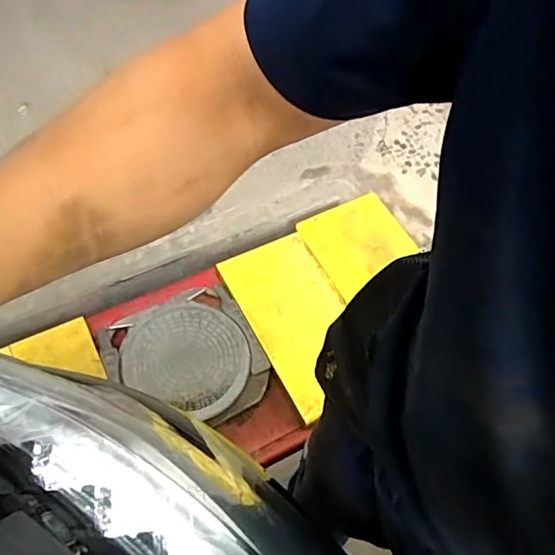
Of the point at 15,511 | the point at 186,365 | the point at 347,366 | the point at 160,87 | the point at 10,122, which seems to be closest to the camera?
the point at 160,87

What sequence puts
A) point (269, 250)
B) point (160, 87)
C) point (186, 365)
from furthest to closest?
1. point (269, 250)
2. point (186, 365)
3. point (160, 87)

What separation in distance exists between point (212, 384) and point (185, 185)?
113.4 cm

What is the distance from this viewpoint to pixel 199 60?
0.298m

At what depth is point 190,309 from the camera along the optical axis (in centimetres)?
148.2

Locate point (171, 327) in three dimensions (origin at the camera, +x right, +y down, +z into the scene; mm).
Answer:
(-290, 137, 1454)

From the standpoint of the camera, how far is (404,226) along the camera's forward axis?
1.729m

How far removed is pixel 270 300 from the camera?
4.920 ft

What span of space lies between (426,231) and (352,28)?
1535 mm

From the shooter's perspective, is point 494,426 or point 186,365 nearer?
point 494,426

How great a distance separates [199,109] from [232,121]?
2.3 centimetres

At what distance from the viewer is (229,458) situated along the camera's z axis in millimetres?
497

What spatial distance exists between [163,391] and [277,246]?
54.0 cm

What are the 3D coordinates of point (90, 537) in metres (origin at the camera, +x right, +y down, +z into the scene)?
(-0.115, 0.160, 0.327)

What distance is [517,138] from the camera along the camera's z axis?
0.218 meters

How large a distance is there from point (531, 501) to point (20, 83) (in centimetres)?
205.7

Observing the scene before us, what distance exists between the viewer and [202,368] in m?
1.412

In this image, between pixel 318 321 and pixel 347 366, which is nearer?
pixel 347 366

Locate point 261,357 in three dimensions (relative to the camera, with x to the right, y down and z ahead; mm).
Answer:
(-44, 215, 1434)

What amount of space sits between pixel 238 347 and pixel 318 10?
123.4 centimetres

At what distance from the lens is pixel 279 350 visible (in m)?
1.440

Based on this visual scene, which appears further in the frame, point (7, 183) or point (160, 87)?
point (160, 87)

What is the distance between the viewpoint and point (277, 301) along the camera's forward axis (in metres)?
1.503
